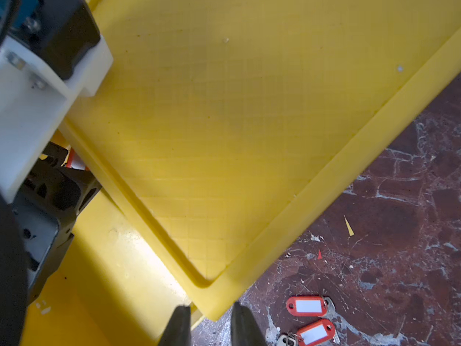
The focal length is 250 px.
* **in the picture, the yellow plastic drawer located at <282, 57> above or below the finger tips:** above
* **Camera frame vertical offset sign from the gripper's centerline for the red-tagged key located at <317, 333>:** down
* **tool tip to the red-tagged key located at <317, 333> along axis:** 13.4 centimetres
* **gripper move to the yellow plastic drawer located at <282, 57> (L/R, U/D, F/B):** 3.7 centimetres right, 8.1 centimetres up, 7.7 centimetres forward
